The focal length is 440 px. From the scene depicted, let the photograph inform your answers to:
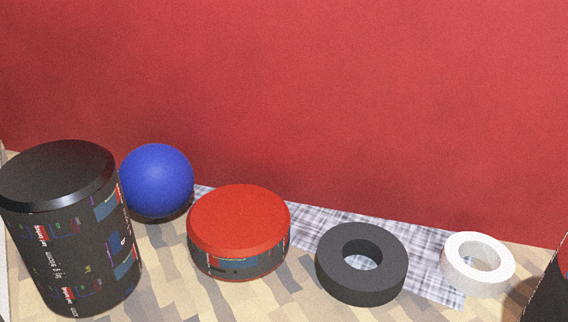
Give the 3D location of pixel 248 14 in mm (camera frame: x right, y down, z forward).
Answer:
(-26, -108, 327)

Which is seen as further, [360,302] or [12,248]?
[12,248]

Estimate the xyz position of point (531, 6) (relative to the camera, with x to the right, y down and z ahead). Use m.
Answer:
(0.155, -0.097, 0.277)

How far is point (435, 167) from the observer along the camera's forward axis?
36.2 cm

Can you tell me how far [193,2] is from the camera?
0.332m

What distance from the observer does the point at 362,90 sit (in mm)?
339

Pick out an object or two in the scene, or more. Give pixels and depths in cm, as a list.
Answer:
- ball (156, 180): 36.2 cm
- can (238, 231): 34.3 cm

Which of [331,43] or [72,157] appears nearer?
[72,157]

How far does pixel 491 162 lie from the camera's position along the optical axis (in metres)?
0.347

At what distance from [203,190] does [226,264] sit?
12.0 cm

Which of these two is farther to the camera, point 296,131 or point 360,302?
point 296,131

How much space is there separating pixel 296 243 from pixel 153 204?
125 mm

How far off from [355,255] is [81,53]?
293 mm

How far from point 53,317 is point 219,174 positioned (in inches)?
7.08

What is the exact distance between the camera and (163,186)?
14.36 inches

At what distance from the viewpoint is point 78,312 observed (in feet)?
1.029

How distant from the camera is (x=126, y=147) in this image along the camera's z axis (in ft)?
1.435

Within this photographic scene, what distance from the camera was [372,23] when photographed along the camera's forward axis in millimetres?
308
